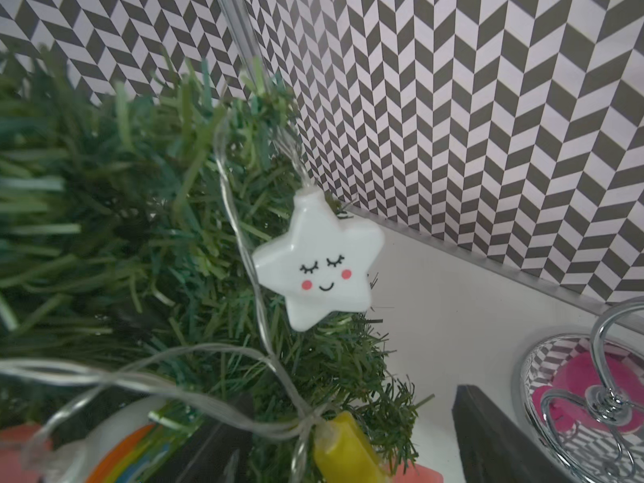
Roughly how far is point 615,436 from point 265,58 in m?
0.729

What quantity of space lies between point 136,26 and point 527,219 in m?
0.658

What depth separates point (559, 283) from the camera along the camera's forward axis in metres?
0.387

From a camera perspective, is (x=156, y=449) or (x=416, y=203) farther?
(x=416, y=203)

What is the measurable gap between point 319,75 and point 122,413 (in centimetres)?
53.0

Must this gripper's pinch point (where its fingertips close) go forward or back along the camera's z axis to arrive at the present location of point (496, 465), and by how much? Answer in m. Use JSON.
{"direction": "back", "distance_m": 0.025}

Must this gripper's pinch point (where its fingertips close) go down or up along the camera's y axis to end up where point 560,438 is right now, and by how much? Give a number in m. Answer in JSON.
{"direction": "down", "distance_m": 0.131}

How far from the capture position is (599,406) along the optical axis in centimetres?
25.1

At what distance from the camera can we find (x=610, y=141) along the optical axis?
0.264m

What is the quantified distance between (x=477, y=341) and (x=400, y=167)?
0.280 m

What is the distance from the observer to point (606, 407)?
0.248 m

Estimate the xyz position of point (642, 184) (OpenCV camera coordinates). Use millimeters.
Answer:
(317, -52, 266)

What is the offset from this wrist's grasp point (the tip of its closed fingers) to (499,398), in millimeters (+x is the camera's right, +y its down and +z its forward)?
(204, 117, 215)

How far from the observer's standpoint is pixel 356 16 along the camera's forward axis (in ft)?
1.240

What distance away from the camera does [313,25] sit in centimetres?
43.7

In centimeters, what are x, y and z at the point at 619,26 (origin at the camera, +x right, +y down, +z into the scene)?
(24.0, -16.3, 22.0)

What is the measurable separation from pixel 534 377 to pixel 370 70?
434 millimetres

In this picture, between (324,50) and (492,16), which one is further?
(324,50)

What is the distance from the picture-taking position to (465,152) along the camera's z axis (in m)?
0.377

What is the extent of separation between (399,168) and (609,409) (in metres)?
0.375

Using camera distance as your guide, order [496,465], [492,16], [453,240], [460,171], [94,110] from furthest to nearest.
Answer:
[453,240] → [460,171] → [492,16] → [94,110] → [496,465]

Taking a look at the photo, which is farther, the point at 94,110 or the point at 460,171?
the point at 460,171

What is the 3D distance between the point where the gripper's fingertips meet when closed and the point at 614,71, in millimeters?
348

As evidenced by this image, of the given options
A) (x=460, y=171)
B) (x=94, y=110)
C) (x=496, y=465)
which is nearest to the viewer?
(x=496, y=465)

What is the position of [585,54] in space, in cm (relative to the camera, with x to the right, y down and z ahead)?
(23.6, -15.6, 24.4)

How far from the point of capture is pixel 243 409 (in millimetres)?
84

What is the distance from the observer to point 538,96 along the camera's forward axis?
28.4cm
